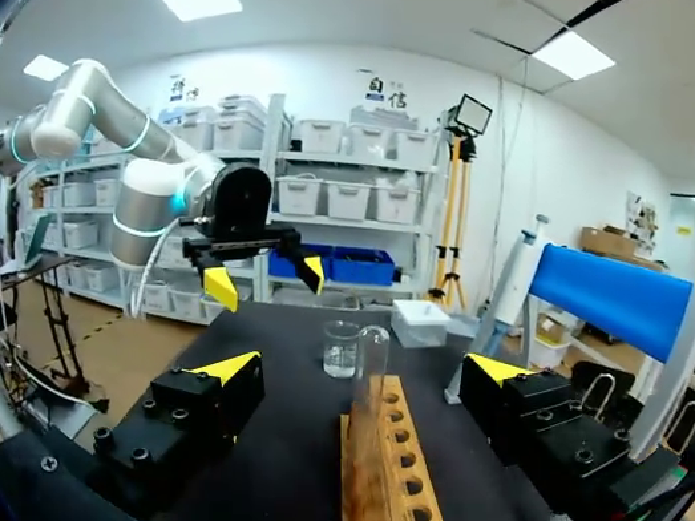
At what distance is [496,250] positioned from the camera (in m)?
2.429

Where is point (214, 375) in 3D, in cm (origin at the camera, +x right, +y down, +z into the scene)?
(-4.2, 3.6, 7.6)

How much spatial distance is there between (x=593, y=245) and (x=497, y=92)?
76.55 inches

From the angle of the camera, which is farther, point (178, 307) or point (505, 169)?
point (505, 169)

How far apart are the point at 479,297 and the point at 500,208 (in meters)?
0.891

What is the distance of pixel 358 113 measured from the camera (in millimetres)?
2197

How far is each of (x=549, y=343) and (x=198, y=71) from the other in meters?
3.977

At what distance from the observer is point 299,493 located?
214mm

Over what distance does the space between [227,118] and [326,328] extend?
1863 millimetres

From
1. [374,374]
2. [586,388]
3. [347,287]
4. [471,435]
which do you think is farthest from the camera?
[347,287]

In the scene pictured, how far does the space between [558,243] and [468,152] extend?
1.696 metres

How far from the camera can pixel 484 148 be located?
7.437 ft

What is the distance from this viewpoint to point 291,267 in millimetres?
1848

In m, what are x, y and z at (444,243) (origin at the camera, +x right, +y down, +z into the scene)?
(0.634, -0.109, 1.761)

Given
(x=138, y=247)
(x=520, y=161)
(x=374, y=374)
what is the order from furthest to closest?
(x=520, y=161), (x=138, y=247), (x=374, y=374)

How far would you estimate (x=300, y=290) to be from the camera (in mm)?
2295

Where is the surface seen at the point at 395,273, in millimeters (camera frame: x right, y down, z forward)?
(337, 89, 1961)

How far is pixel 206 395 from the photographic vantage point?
0.065 meters

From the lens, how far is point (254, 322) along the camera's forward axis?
2.092 feet

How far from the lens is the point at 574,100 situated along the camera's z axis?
6.405 ft

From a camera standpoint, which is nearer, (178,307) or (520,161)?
(178,307)

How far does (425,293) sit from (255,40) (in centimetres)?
276.2

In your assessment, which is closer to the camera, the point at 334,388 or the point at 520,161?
the point at 334,388
